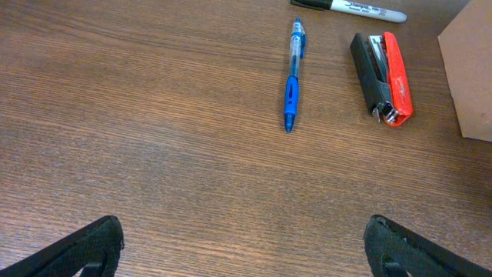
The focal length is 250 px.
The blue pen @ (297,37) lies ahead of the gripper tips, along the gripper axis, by 8.1 inches.
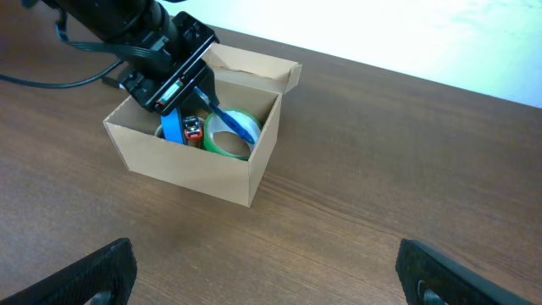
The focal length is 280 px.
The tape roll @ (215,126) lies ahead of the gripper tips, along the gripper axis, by 12.0 inches.
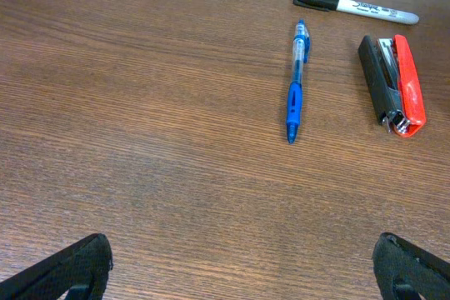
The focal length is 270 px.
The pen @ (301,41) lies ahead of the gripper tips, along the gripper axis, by 8.1 inches.
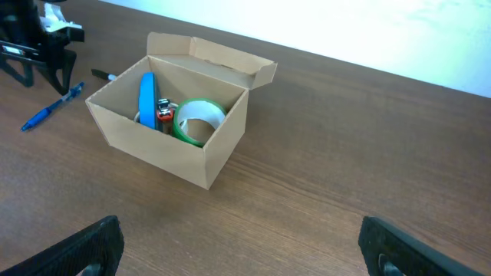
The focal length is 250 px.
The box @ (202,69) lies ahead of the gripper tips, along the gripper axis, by 14.7 inches.
